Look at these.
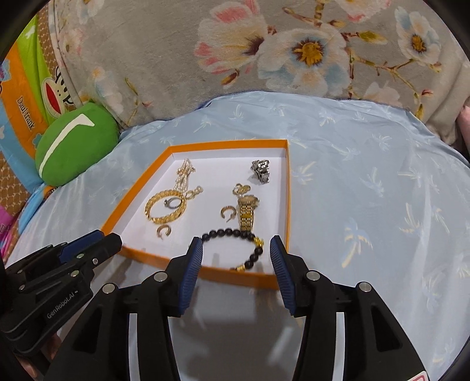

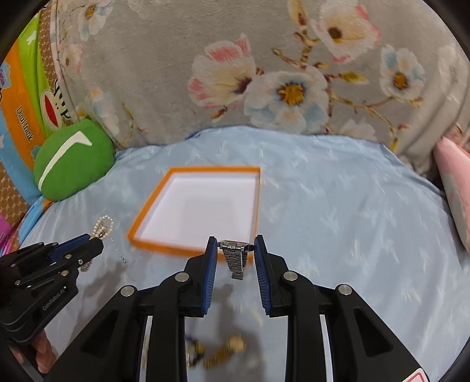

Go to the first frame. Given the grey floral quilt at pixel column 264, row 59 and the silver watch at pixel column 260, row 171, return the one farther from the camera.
grey floral quilt
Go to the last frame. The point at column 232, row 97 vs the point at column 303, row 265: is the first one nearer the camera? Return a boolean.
False
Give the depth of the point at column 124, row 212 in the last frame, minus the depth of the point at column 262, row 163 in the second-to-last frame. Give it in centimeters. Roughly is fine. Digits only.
13
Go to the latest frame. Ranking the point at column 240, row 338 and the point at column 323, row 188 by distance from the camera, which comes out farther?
point at column 323, row 188
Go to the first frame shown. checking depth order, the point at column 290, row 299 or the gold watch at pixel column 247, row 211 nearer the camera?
point at column 290, row 299
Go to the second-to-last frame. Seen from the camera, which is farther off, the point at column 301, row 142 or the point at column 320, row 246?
point at column 301, row 142
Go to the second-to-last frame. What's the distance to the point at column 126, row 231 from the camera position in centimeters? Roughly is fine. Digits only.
21
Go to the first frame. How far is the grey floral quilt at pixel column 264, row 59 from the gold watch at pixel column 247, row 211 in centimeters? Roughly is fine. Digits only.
35
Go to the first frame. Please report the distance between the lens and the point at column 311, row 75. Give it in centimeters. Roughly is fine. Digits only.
32
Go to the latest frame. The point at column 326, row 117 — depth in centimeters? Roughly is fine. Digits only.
40
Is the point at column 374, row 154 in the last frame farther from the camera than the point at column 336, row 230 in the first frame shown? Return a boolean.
True
